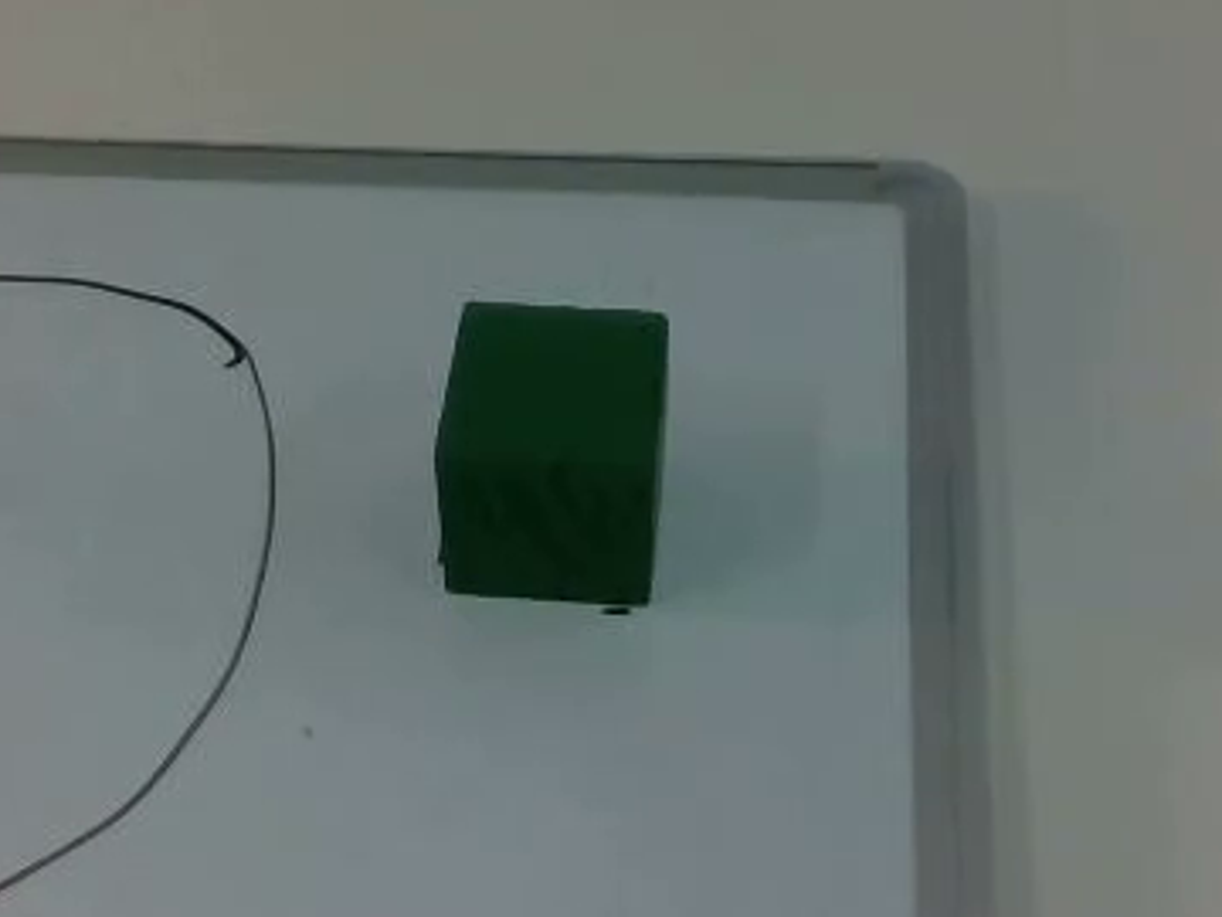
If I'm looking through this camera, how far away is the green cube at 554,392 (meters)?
0.461

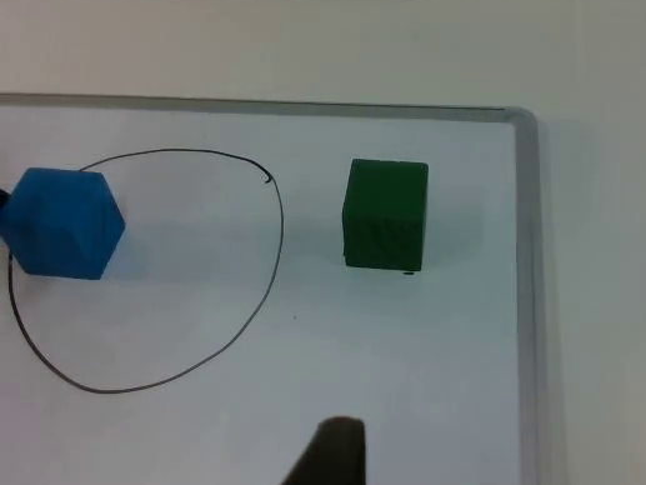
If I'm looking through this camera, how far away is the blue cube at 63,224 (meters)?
0.446

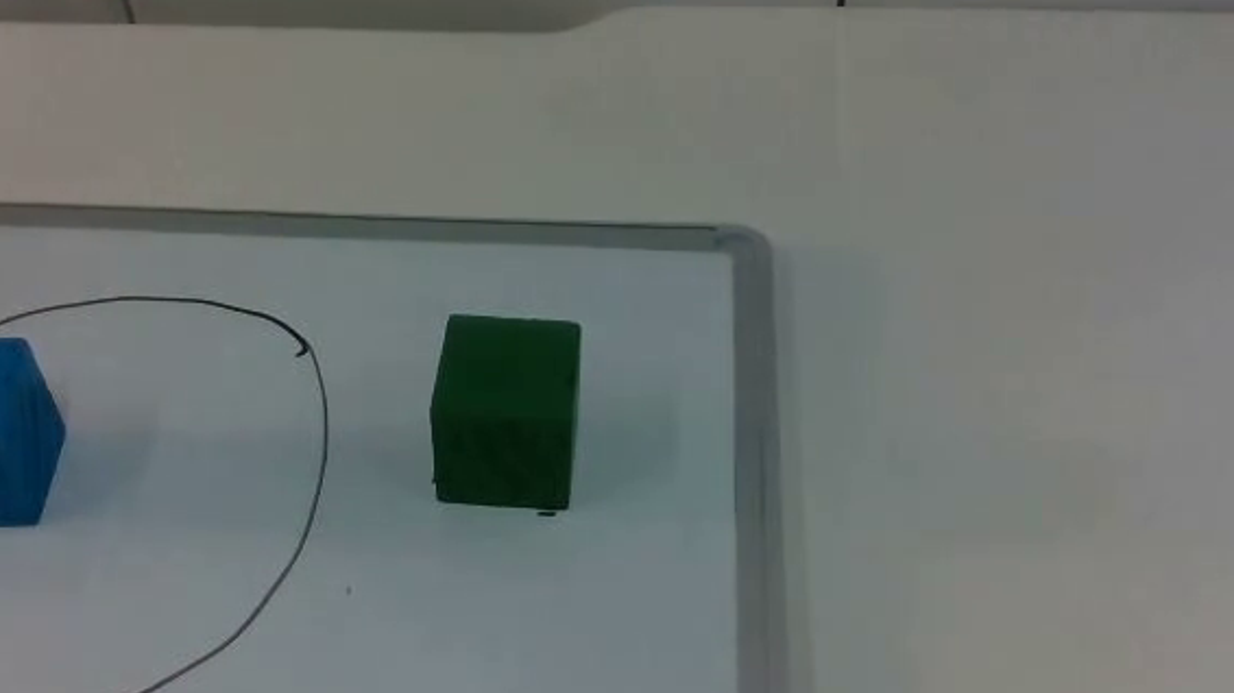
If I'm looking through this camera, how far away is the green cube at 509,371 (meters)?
0.461

